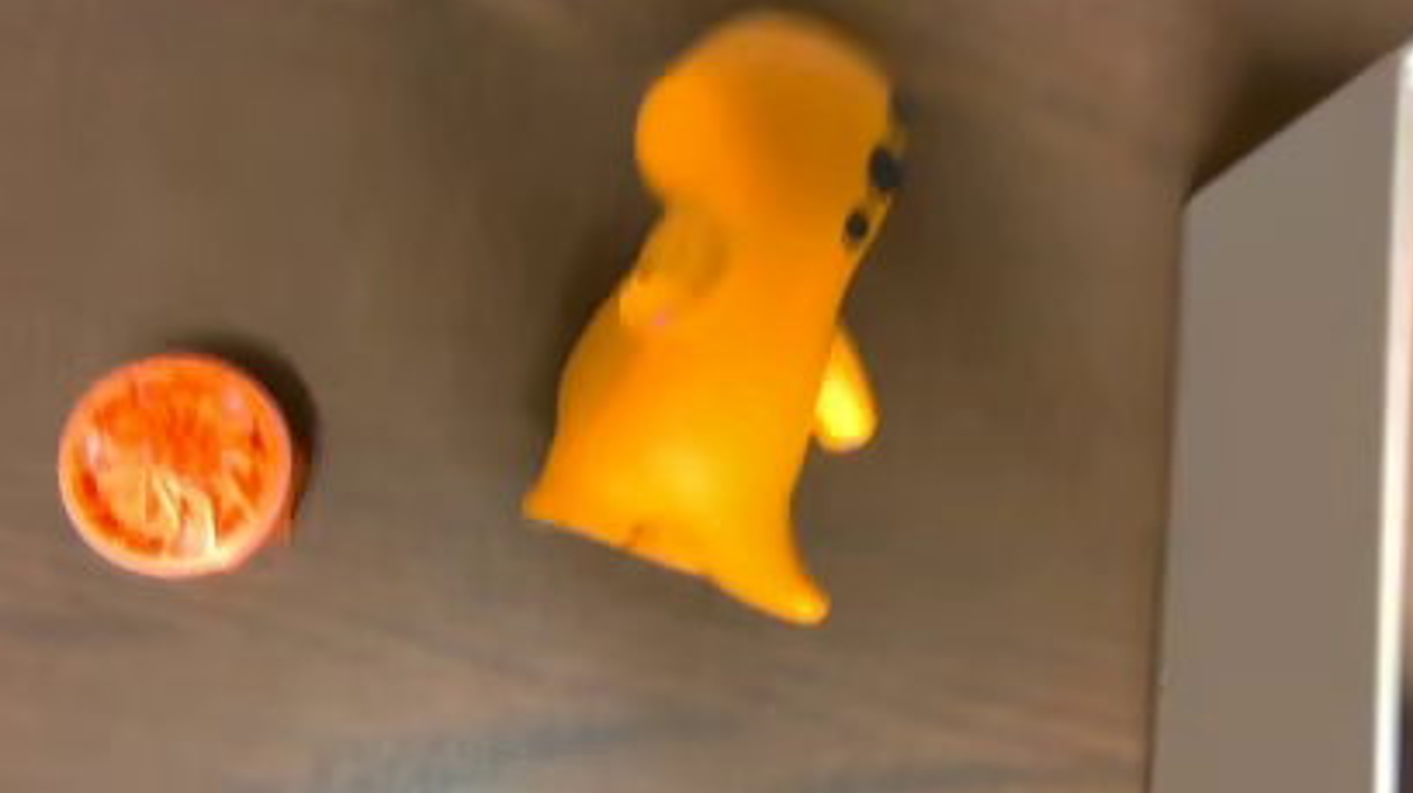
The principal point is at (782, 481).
[request] so where's the small orange disc relative to the camera? x, y, z please, in centimeters, axes x right, y down, z forward.
[reply] (-14.4, -0.4, 26.5)
[request] Where would the yellow toy be in the camera's coordinate system (x right, y down, z forward)? Give x, y, z in centimeters.
[reply] (-1.5, -2.3, 24.6)
